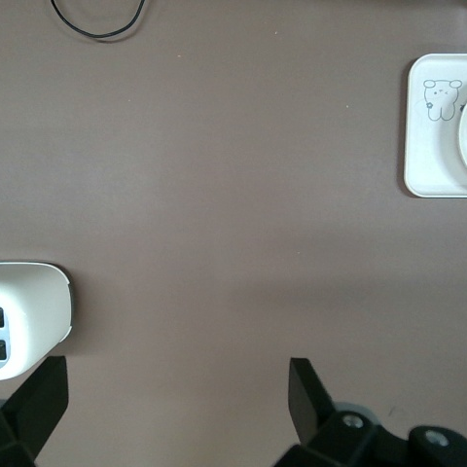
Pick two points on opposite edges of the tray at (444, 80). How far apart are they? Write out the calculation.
Actual span ≈ 22.1 cm
Edge pixels: (455, 196), (458, 54)
Apparent span = sqrt((458 - 455)^2 + (196 - 54)^2) = 142 px
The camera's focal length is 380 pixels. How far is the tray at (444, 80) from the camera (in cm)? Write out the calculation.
Depth = focal length * actual span / apparent span = 380 * 22.1 / 142 = 59.1 cm
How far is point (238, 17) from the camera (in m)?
0.585
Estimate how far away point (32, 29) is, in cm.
58.6
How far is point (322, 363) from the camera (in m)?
0.626
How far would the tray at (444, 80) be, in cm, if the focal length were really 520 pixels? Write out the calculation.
Depth = focal length * actual span / apparent span = 520 * 22.1 / 142 = 80.9 cm
